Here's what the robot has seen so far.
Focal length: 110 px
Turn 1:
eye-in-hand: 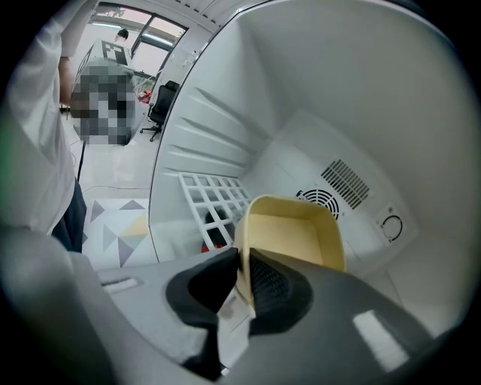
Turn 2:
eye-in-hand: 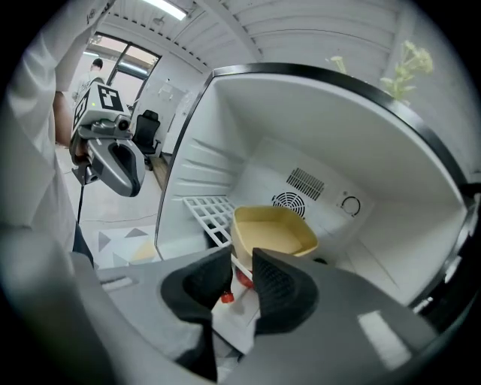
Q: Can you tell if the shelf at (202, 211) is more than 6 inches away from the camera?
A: Yes.
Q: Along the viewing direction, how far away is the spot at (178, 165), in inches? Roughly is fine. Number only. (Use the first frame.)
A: 7
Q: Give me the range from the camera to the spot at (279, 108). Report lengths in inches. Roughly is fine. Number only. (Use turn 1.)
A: 7
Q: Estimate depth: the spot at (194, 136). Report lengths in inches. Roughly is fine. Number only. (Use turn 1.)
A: 6
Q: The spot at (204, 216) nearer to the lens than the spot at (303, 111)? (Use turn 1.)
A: No.
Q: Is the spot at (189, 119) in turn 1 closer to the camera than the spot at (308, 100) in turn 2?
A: No.
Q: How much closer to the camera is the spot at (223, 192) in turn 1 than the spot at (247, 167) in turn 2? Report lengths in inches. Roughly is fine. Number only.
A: 5
